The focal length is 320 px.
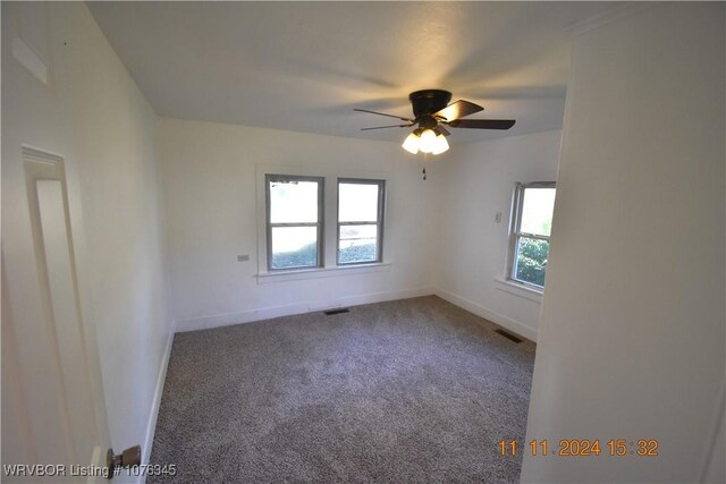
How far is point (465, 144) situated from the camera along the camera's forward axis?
433 cm

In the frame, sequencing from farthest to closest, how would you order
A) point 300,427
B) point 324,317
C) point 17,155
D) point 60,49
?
1. point 324,317
2. point 300,427
3. point 60,49
4. point 17,155

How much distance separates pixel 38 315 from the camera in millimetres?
515

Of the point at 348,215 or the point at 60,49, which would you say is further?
the point at 348,215

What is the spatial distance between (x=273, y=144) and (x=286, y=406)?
2.72m

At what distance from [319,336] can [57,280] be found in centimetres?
315

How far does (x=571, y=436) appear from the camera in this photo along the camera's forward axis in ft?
4.42

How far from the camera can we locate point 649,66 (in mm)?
1061

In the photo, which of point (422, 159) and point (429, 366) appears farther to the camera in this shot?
point (422, 159)

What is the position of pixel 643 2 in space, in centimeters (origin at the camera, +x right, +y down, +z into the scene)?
(94, -80, 106)

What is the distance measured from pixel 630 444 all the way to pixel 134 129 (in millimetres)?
2979

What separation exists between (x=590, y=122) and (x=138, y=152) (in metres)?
2.57

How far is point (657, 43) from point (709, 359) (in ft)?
3.32

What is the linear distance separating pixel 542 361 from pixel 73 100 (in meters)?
2.08

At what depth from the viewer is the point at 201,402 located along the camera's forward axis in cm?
242

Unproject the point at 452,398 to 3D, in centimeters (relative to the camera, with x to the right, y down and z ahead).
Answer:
(72, 127, 256)

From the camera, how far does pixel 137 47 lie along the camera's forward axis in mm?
1591

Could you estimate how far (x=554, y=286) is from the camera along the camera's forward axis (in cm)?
139

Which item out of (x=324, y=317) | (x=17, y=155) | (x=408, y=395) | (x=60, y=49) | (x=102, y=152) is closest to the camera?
(x=17, y=155)

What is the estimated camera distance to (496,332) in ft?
12.3

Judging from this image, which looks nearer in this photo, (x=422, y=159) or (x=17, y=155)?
(x=17, y=155)

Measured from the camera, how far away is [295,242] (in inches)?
159

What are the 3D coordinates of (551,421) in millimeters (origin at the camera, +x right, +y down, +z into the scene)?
(847, 804, 1421)
